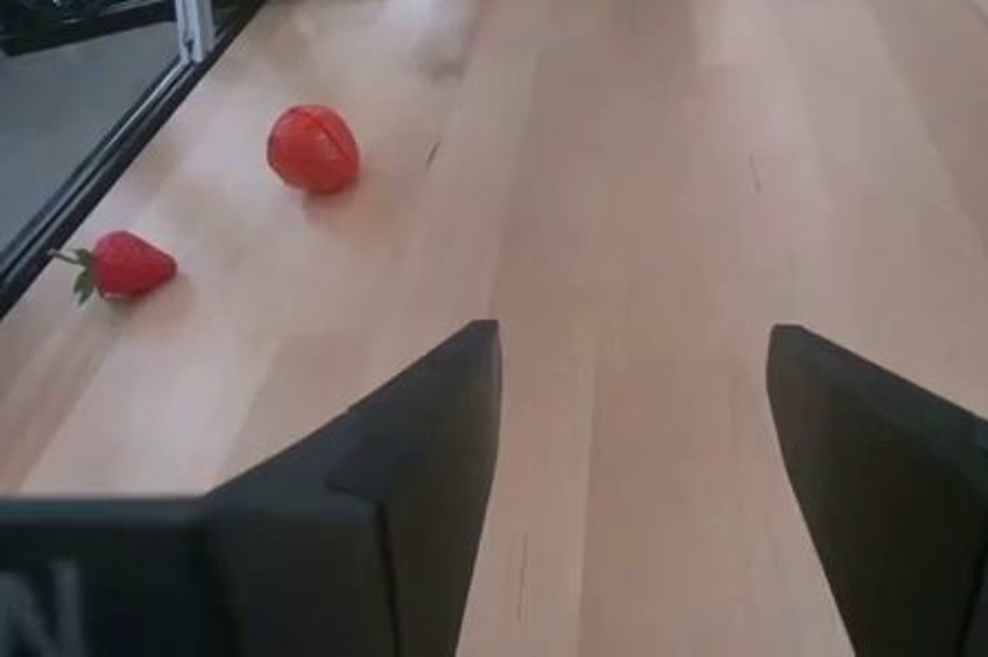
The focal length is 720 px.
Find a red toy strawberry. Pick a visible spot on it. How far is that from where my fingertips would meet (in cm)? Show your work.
Where the fingertips would meet: at (635, 378), depth ≈ 10.9 cm
Red toy strawberry: at (127, 265), depth ≈ 35.4 cm
Ahead = object depth − fingertip depth = 35.4 − 10.9 = 24.5 cm
Right of the fingertips ≈ -22.8 cm
Down from the fingertips ≈ -1.4 cm
Distance = √(ahead² + right² + down²) = √(24.5² + (-22.8)² + (-1.4)²) = 33.5 cm
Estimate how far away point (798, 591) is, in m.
0.192
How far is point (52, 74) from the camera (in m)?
3.653
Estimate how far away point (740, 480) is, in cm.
21.8
